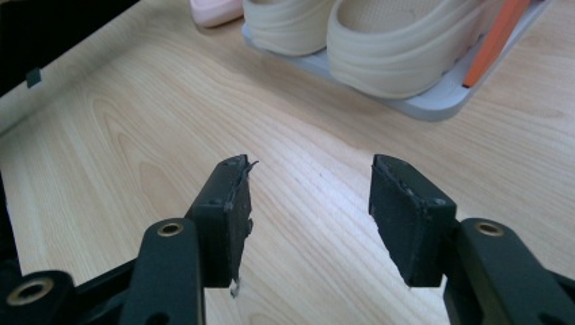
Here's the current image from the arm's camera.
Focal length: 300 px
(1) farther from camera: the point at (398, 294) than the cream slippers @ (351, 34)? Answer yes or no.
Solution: no
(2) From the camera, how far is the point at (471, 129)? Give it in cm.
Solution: Its depth is about 20.0 cm.
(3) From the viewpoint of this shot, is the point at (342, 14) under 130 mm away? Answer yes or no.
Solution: no
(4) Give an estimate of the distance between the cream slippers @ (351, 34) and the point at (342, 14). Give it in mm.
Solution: Somewhere around 33 mm.
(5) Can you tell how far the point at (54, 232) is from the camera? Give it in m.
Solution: The depth is 0.255 m.
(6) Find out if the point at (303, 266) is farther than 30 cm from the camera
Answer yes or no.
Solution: no
